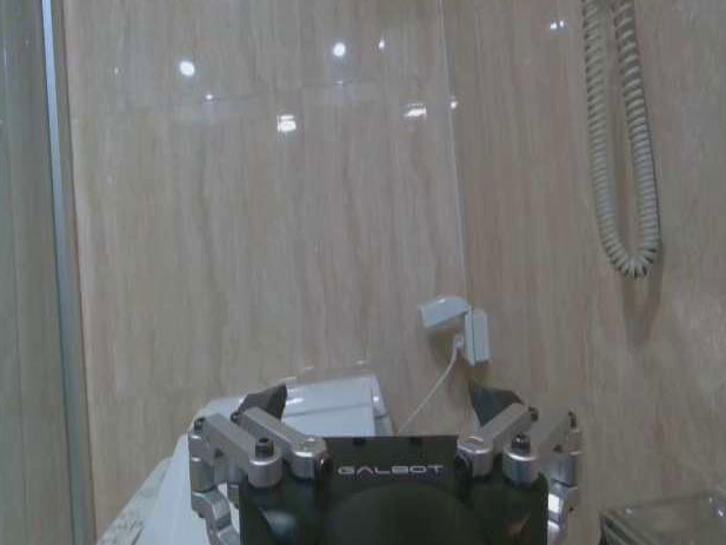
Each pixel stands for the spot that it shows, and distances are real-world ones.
As the crow flies, point (159, 126) to point (184, 307) is 38.0 centimeters.
The straight-line distance between point (641, 532) and point (670, 175) is 24.8 centimeters.
Point (398, 214) has a depth from the camera of 101.4 centimeters.
Point (159, 126) sits 103.5 centimeters from the camera.
Comparing how far point (258, 259) and point (670, 175) are from the camera, the nearer is point (670, 175).
Relative to the camera, point (184, 307) sits at a depth of 101.2 centimeters.
The depth of point (641, 532) is 29.6 centimeters.
